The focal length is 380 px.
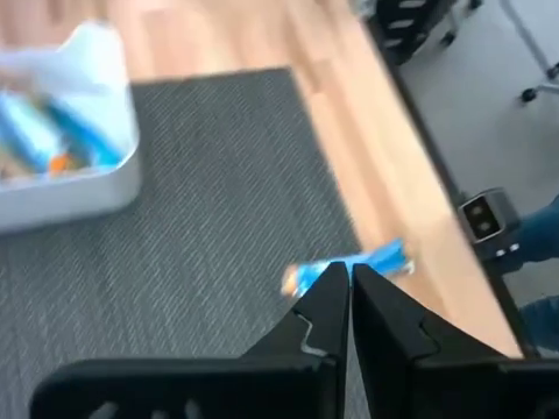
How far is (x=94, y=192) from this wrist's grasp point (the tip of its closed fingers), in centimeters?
25.0

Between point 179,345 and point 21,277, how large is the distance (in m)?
0.13

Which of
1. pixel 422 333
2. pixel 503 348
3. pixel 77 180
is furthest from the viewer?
pixel 503 348

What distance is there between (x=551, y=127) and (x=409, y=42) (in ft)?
4.89

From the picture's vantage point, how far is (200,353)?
0.31 meters

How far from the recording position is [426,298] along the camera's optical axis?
0.36m

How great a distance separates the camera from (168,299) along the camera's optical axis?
0.32m

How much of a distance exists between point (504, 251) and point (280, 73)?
31.6cm

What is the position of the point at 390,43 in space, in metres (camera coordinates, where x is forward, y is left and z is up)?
(0.725, -0.219, 0.327)

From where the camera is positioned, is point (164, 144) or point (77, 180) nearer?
point (77, 180)

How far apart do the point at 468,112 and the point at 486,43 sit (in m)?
0.52

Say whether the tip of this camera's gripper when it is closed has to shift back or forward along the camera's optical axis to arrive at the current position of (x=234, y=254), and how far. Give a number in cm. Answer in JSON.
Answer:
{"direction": "forward", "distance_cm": 24.0}

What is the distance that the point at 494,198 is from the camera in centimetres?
35.8

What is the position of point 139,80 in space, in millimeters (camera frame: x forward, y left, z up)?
(401, 143, 132)

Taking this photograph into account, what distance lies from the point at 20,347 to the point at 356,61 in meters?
0.45

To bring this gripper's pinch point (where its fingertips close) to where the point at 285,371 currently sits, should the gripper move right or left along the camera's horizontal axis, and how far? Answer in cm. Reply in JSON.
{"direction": "left", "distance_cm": 2.0}

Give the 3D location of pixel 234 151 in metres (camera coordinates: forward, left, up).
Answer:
(0.389, 0.044, 0.058)

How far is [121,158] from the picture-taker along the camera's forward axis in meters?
0.33

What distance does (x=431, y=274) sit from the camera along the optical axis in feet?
1.23

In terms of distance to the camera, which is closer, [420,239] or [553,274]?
[420,239]

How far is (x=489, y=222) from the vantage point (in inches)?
14.25

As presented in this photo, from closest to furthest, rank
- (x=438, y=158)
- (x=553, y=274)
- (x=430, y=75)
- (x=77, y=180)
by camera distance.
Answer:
(x=77, y=180) → (x=438, y=158) → (x=553, y=274) → (x=430, y=75)

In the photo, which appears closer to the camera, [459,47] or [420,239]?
[420,239]

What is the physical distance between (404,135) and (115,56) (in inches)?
12.14

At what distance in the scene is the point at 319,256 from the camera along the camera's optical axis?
36.1 cm

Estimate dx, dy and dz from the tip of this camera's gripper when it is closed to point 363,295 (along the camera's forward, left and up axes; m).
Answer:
(-0.023, 0.001, 0.001)

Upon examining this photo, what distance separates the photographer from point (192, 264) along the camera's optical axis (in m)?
0.34
